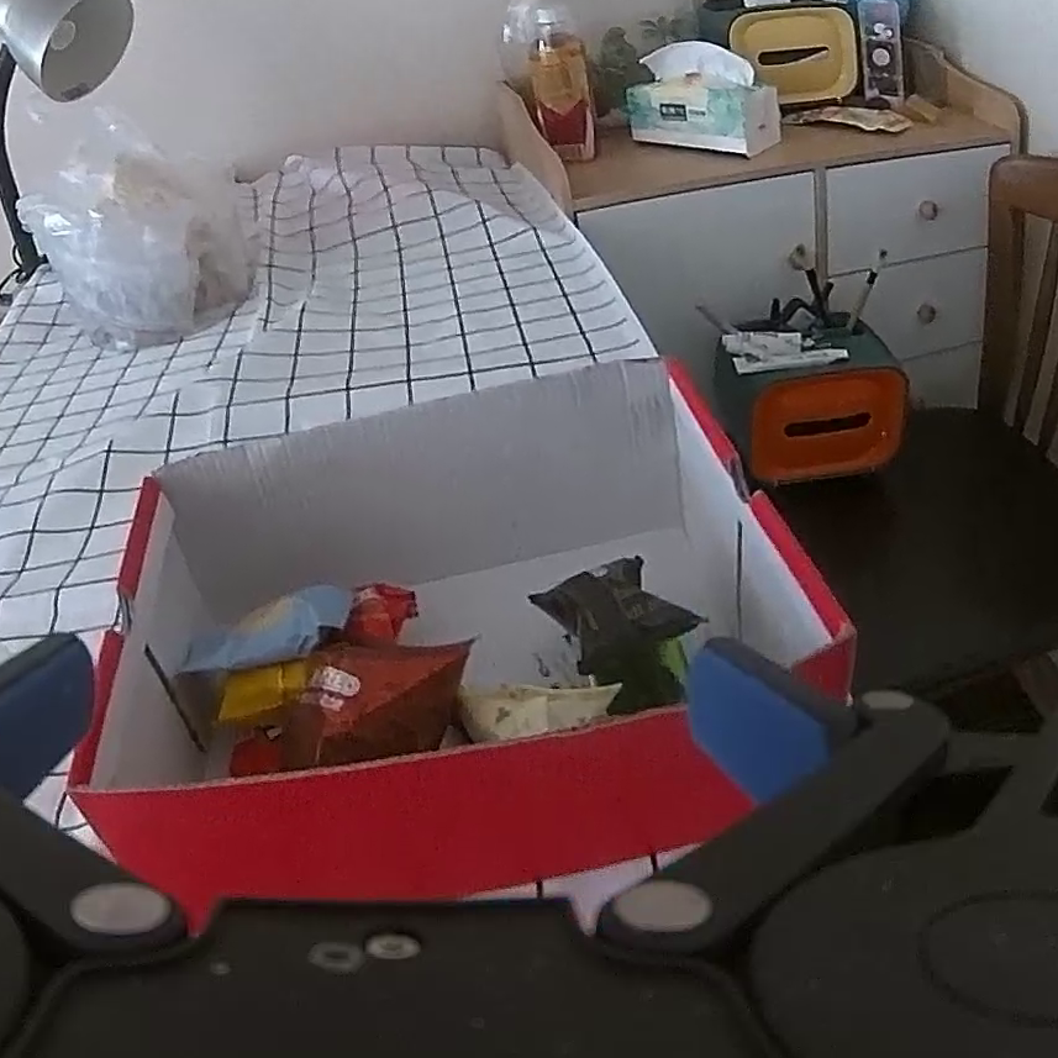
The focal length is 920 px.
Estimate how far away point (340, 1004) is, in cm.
4.8
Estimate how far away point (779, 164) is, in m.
0.934
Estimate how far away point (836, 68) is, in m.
1.019
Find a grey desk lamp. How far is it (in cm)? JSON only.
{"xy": [62, 31], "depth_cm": 84.8}
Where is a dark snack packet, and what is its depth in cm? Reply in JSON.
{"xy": [617, 622], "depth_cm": 37.2}
